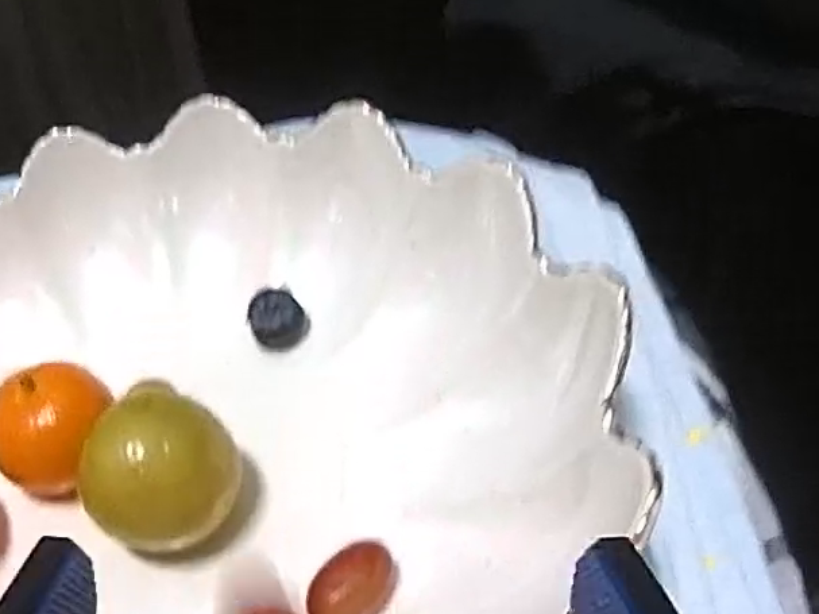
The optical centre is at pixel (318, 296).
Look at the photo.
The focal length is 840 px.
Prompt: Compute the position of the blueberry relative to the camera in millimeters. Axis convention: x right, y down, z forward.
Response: [-17, -2, 293]

